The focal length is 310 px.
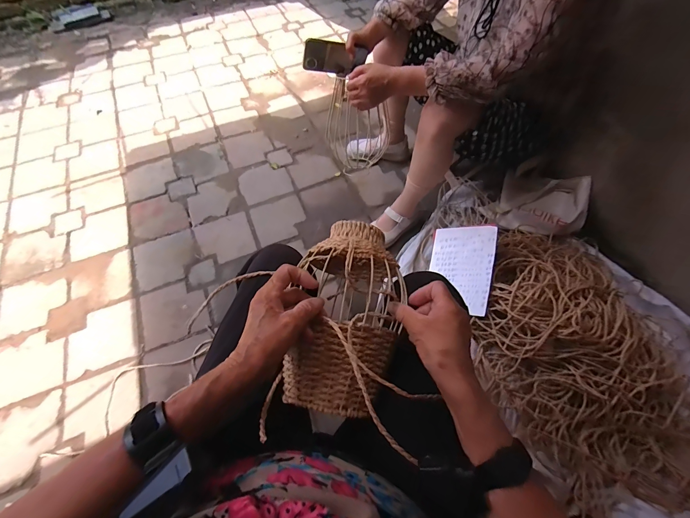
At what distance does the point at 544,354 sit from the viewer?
80.0 cm

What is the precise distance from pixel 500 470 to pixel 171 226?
119.4cm

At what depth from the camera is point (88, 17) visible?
6.474ft

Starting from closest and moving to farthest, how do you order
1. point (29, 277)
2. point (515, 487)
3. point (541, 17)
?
point (515, 487), point (541, 17), point (29, 277)

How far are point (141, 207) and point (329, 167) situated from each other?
0.743 metres

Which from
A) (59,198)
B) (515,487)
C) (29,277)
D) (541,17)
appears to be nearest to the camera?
(515,487)

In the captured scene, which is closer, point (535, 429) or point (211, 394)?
point (211, 394)

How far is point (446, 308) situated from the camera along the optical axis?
0.355 metres

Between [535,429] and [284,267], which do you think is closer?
[284,267]

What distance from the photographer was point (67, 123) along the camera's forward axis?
1484 mm

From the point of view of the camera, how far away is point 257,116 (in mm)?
1483

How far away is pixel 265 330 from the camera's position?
31.3 cm

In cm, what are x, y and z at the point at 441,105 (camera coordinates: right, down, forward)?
(22.2, -35.4, 71.9)

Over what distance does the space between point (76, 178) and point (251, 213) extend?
30.39 inches

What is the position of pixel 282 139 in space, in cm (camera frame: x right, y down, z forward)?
(-27.8, -53.0, 138.1)

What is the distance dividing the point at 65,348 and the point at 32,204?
69.0 cm

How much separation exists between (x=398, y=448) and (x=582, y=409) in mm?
740

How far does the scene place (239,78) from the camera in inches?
64.14

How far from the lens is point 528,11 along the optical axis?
610mm

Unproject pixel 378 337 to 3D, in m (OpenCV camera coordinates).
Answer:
(0.041, 0.096, 0.382)

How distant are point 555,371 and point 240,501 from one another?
824mm

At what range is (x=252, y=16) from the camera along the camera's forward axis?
2.021 meters

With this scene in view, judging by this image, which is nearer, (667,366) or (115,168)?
(667,366)
